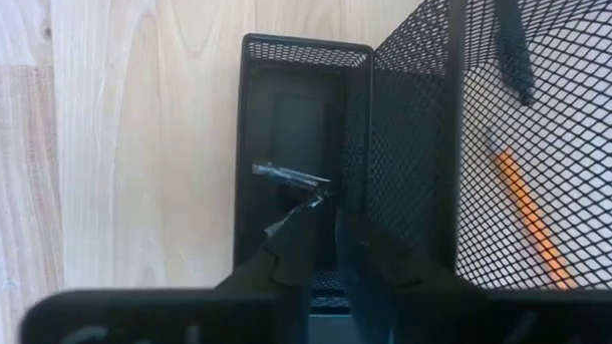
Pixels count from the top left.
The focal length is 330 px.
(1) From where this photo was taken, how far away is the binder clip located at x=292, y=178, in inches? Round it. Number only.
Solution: 6
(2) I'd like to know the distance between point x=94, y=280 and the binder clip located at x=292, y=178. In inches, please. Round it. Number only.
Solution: 4
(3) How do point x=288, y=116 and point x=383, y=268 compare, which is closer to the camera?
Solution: point x=383, y=268
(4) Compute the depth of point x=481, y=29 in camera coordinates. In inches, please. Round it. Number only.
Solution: 7
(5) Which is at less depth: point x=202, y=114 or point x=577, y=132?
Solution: point x=202, y=114
